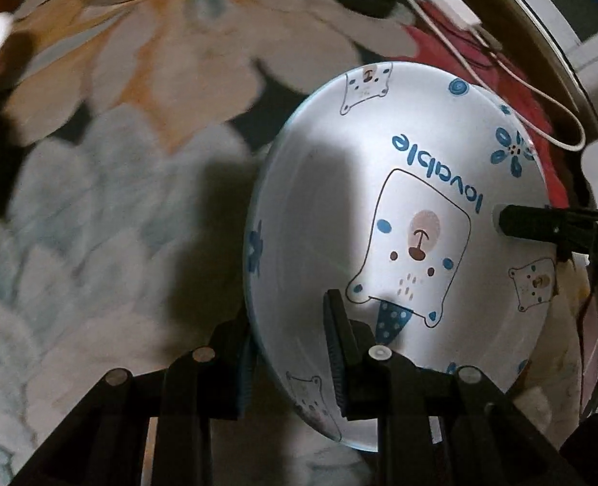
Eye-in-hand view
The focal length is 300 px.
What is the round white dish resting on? A floral cloth
what is distance of the bear plate at (399, 211) to the camera 13.7 cm
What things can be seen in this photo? There is a white dish with cartoon bears on it, a floral cloth, a white cable and black gripper parts.
Which one is more in the foreground, the spot at (391, 105) or the floral cloth at (115, 173)? the spot at (391, 105)
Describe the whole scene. A white dish decorated with cartoon bears and blue designs sits on a cloth with a large flower pattern. Black gripper parts reach in from the bottom and right side, and a white cable lies near the top right. The light is dim, and a dark shadow falls to the left of the dish.
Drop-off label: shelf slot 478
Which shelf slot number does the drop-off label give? The label gives shelf slot 478.
